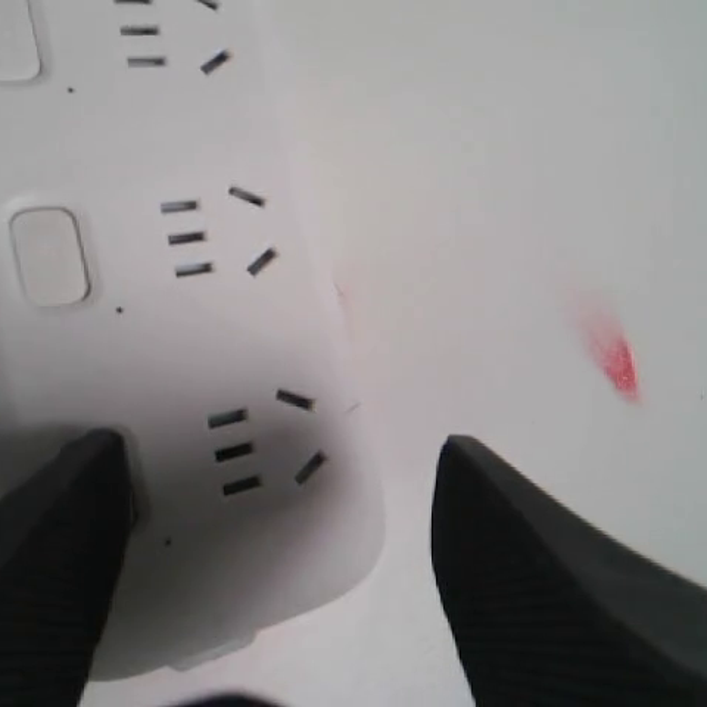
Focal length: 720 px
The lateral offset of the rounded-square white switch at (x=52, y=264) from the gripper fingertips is 0.04 m to the left.
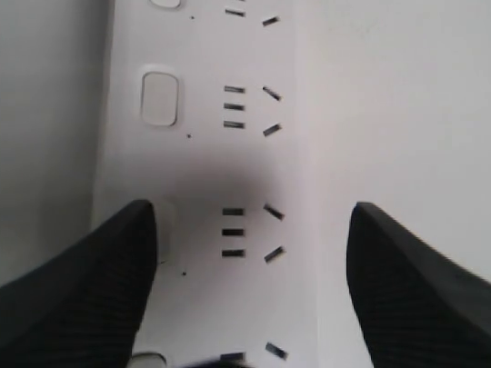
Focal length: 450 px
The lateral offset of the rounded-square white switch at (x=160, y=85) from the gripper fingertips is 0.03 m to the left.
